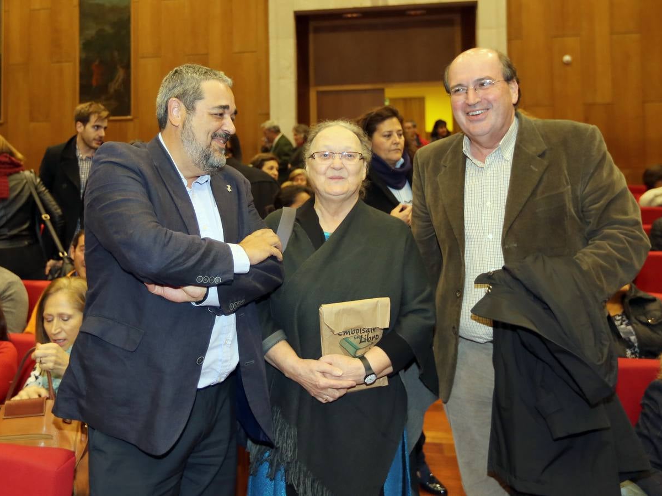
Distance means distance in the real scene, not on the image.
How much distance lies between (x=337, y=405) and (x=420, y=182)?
732mm

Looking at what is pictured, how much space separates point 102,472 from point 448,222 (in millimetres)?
1123

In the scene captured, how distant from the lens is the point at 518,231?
6.14 feet

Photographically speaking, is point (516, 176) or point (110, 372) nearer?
point (110, 372)

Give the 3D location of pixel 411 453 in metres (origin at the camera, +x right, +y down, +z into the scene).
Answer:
(0.23, 0.60, 2.05)

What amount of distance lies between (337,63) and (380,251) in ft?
30.6

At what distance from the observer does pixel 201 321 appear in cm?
164

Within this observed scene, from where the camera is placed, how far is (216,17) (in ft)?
33.8

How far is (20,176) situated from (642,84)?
854 centimetres

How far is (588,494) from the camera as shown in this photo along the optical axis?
5.42 feet

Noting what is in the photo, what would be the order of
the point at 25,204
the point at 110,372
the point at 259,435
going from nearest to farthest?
the point at 110,372, the point at 259,435, the point at 25,204

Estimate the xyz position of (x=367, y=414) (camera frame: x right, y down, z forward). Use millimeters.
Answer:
(99, 453, 1912)

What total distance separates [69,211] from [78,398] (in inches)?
116

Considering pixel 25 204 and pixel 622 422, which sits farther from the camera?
pixel 25 204

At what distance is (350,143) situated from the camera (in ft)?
6.61

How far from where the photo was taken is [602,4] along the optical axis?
978 cm

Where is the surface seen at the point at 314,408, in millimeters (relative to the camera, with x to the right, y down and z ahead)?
(-45, 439, 1918)

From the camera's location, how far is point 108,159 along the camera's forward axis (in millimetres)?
1602

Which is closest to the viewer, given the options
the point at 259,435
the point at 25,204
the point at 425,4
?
the point at 259,435

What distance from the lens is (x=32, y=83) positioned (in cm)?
1064

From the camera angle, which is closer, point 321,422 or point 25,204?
point 321,422

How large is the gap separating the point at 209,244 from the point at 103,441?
0.53m

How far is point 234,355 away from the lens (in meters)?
1.78
